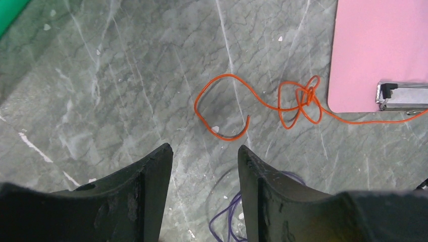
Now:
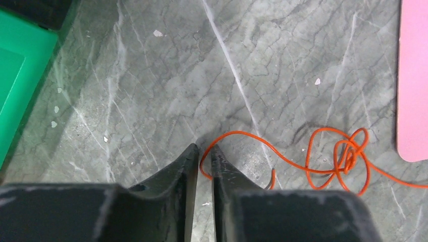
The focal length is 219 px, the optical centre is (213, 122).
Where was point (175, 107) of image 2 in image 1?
[168, 35]
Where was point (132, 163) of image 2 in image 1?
[120, 79]
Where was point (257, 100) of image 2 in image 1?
[235, 44]
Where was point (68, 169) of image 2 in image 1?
[53, 76]
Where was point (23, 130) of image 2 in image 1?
[11, 26]
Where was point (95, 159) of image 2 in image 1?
[83, 70]
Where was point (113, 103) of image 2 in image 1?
[112, 19]
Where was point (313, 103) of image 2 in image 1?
[275, 55]
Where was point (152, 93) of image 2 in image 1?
[150, 18]
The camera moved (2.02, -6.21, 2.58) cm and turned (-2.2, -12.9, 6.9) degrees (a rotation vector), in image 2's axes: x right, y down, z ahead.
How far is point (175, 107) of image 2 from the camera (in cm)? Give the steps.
In image 1: (168, 35)
Lens distortion: small
Corrected for the turn = (168, 35) rotated by (2.2, 12.9, -6.9) degrees = (207, 31)
Parallax in y = 31 - 107 = -76 px
Pixels from centre = 31 - 122 = -91 px
Depth = (focal length * move down - pixels from centre * move ahead) / parallax = (219 * (-6.21) - (-91) * 2.58) / (-76) = (-1359.99 - (-234.78)) / (-76) = -1125.21 / (-76) = 14.8 cm
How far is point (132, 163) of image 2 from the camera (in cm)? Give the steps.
In image 1: (120, 79)
Lens distortion: small
Corrected for the turn = (120, 79) rotated by (2.2, 12.9, -6.9) degrees = (169, 81)
Parallax in y = 81 - 163 = -82 px
Pixels from centre = 81 - 122 = -41 px
Depth = (focal length * move down - pixels from centre * move ahead) / parallax = (219 * (-6.21) - (-41) * 2.58) / (-82) = (-1359.99 - (-105.78)) / (-82) = -1254.21 / (-82) = 15.3 cm
